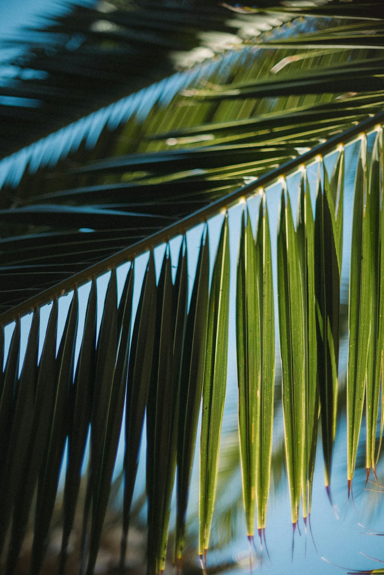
- Sanity check: how long is the yellow-green leaflet @ [358, 309] really? Tell me briefly.
- Around 35.0 cm, longest side.
- How wide is the yellow-green leaflet @ [358, 309], so I know how far to open the claw? Tell me briefly.
- Around 2.0 cm, I'd say.
- camera to the yellow-green leaflet @ [358, 309] distance pls
Tell me briefly.
- Roughly 53.4 cm.
